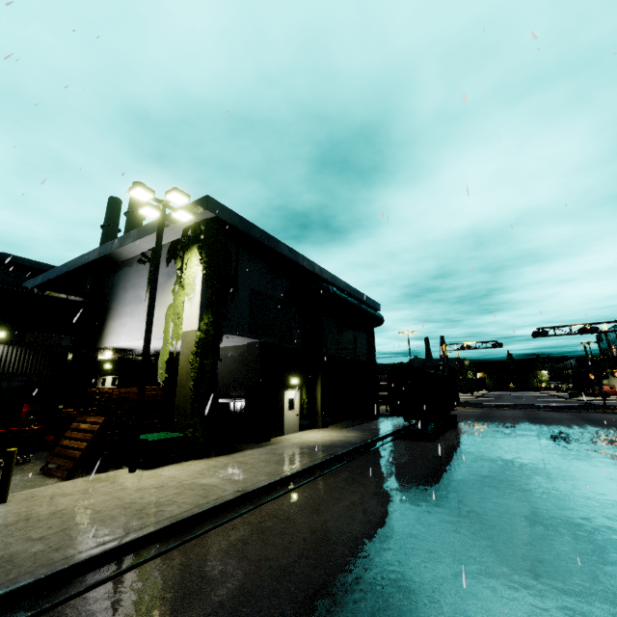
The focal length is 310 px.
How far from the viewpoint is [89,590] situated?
14.9 feet

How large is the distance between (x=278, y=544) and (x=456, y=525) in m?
3.77

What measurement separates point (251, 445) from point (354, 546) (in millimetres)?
9420

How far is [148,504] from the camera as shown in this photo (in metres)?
7.19

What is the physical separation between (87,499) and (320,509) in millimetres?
5711

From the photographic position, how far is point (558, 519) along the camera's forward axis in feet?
22.3

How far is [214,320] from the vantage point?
13234 millimetres

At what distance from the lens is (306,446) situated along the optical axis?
1389 cm

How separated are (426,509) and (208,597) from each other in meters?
5.26

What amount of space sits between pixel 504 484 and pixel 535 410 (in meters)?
32.2

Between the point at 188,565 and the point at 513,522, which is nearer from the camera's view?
the point at 188,565

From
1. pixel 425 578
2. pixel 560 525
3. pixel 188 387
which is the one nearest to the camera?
pixel 425 578

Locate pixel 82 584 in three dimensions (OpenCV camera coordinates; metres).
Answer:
(-3.36, 4.11, 4.59)

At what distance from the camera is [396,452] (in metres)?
13.7

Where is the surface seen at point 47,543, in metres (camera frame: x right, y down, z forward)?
(-4.60, 4.14, 5.44)

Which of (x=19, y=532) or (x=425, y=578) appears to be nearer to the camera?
(x=425, y=578)

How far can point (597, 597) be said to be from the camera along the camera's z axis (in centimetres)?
430

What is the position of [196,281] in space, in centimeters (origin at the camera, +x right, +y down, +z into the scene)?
(-481, -118, 1322)

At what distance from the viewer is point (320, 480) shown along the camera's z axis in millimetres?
9781

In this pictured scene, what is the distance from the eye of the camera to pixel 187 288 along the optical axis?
13195 millimetres

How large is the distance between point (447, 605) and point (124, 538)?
535cm

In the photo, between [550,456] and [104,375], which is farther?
[104,375]

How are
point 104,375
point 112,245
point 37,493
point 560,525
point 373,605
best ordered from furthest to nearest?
point 104,375 > point 112,245 > point 37,493 > point 560,525 > point 373,605
